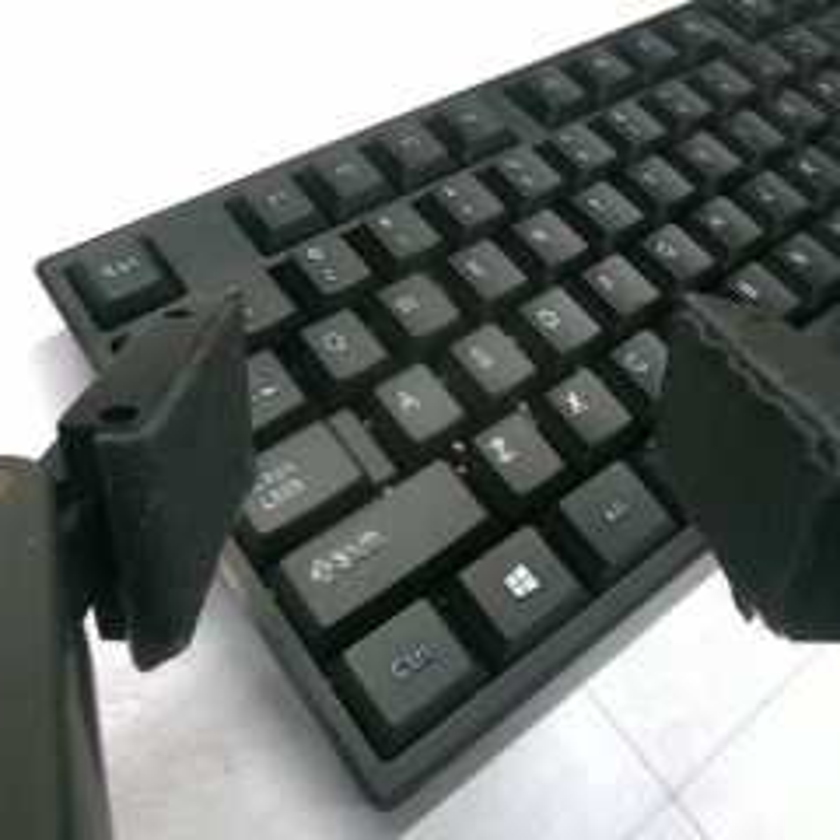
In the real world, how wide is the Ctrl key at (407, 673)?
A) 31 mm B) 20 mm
B) 20 mm
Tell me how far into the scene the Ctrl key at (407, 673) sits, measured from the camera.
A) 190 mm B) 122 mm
B) 122 mm
